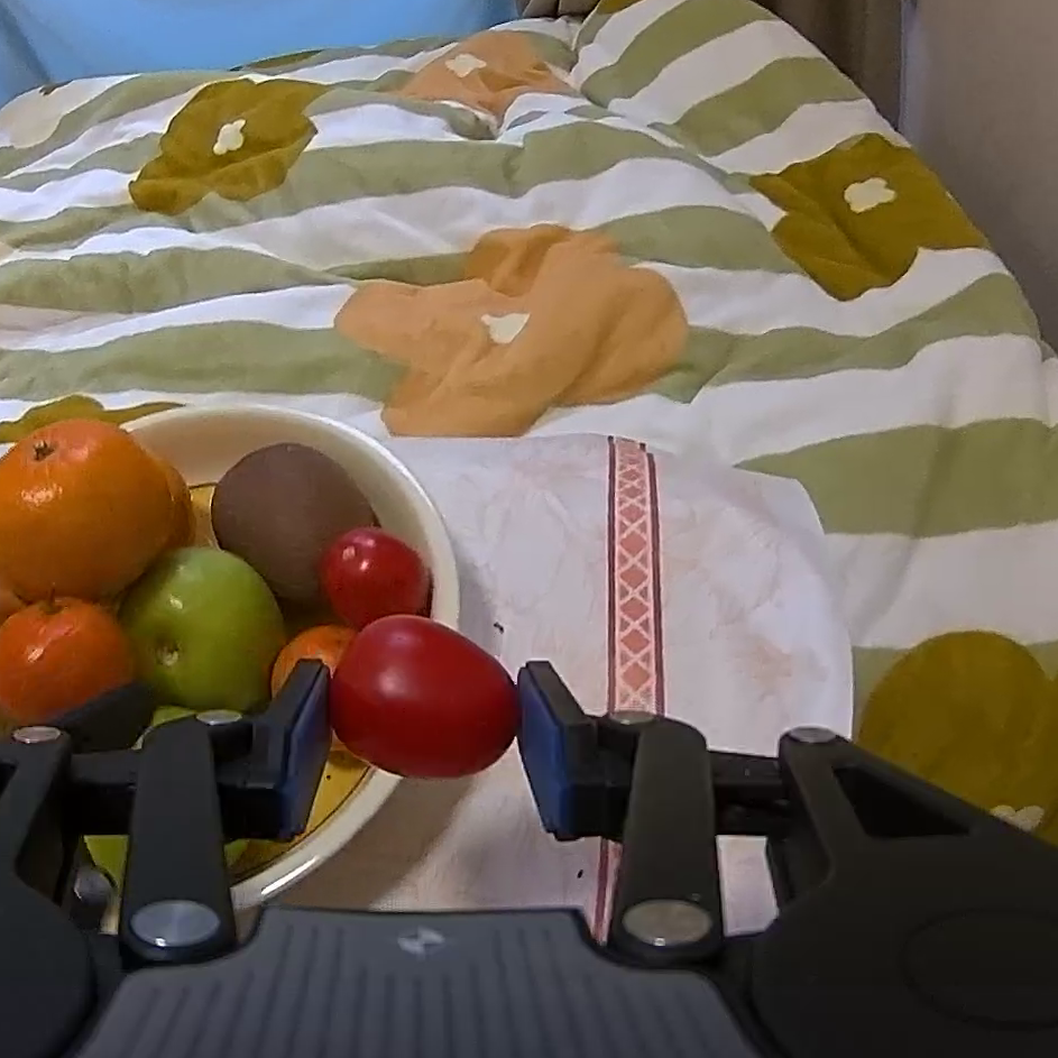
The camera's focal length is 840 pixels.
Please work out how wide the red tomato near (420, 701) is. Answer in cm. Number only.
3.1
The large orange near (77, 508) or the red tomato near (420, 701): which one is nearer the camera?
red tomato
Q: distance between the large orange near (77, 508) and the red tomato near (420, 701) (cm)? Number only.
12.7
